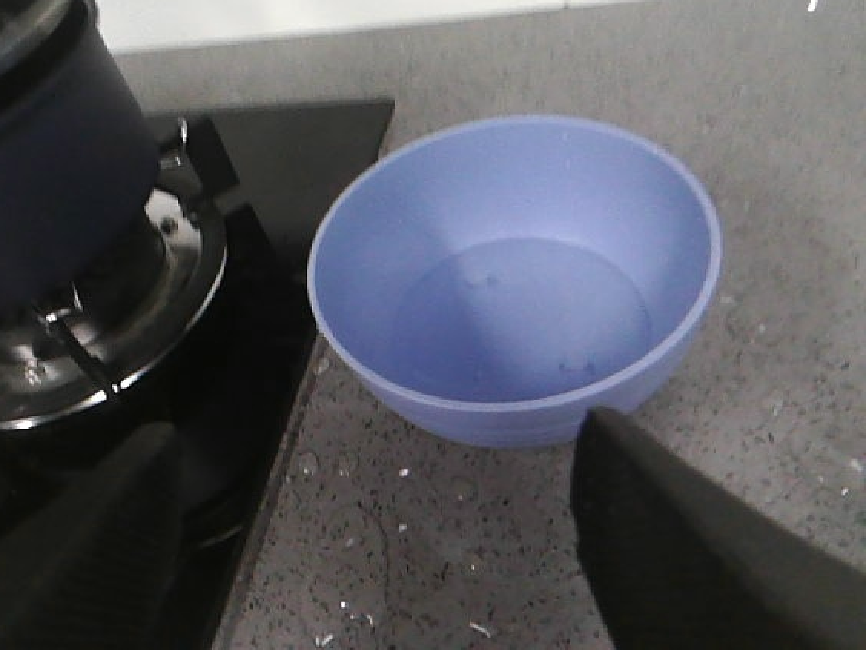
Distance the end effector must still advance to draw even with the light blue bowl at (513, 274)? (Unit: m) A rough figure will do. Ignoring sideways offset, the light blue bowl is ahead of the fingertips along the approach axis by 0.22 m.
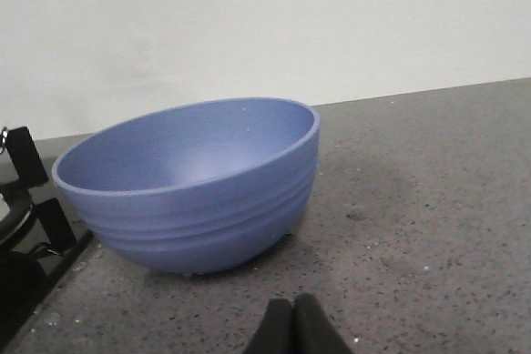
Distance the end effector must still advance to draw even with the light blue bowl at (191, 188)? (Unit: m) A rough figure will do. Ignoring sideways offset, the light blue bowl is ahead of the fingertips along the approach axis by 0.08 m.
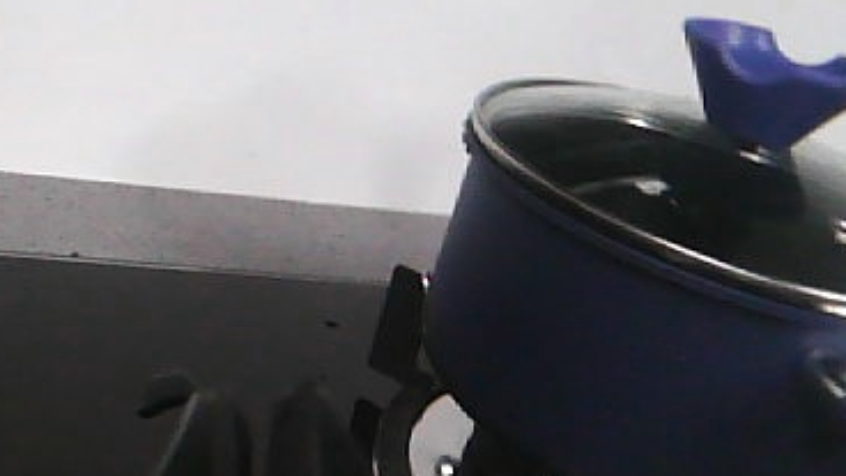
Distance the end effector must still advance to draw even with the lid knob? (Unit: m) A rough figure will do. Ignoring sideways offset, the lid knob is ahead of the fingertips along the approach axis by 0.22 m.
